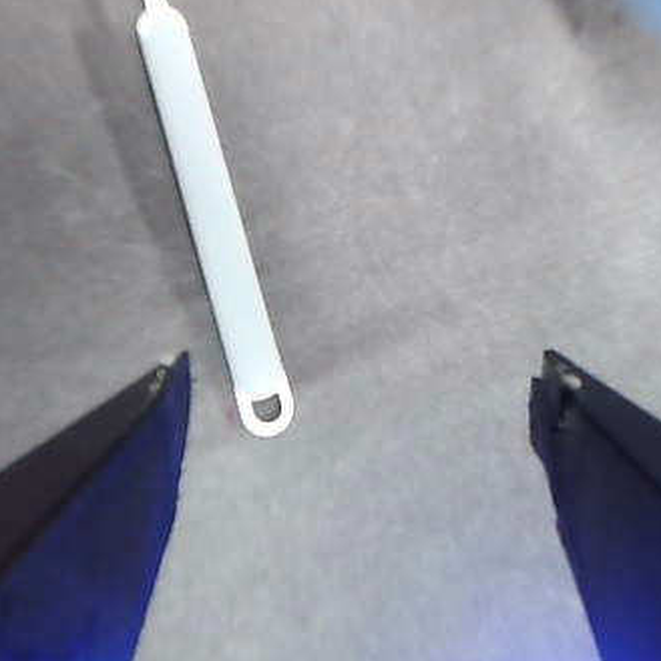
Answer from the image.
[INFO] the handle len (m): 0.17
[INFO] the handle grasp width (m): 0.02
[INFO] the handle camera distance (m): 0.35
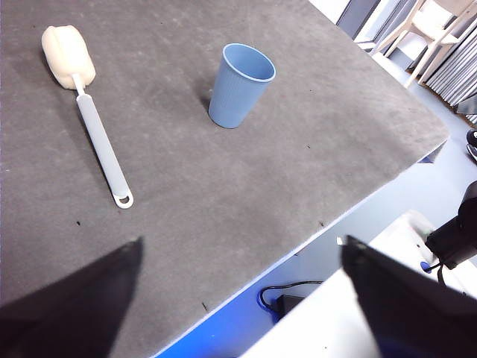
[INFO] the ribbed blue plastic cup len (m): 0.12
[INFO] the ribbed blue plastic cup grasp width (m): 0.07
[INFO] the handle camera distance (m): 0.39
